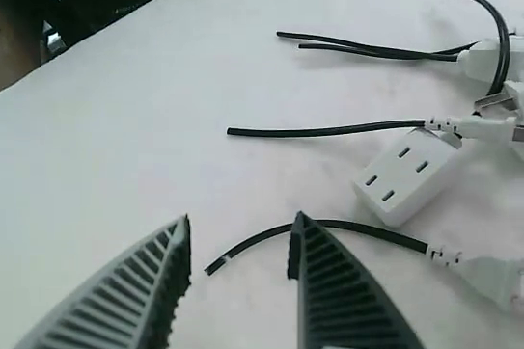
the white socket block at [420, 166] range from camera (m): 0.21
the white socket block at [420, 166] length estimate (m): 0.05
